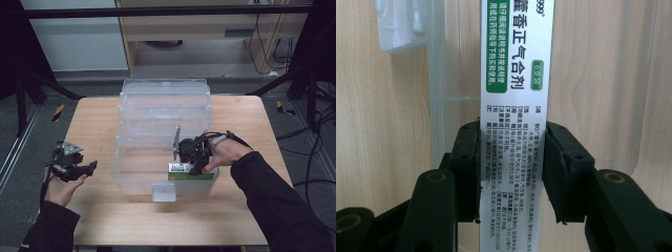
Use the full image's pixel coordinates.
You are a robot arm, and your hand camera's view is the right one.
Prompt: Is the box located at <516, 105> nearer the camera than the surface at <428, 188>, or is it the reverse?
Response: The surface at <428, 188>

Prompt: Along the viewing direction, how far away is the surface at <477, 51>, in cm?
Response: About 19.9 centimeters

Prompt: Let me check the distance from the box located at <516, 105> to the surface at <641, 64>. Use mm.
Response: About 181 millimeters

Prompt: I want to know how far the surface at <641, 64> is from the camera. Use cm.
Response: About 21.8 centimeters

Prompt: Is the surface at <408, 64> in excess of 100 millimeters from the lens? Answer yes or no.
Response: Yes

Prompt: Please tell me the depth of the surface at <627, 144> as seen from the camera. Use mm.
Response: About 230 millimeters

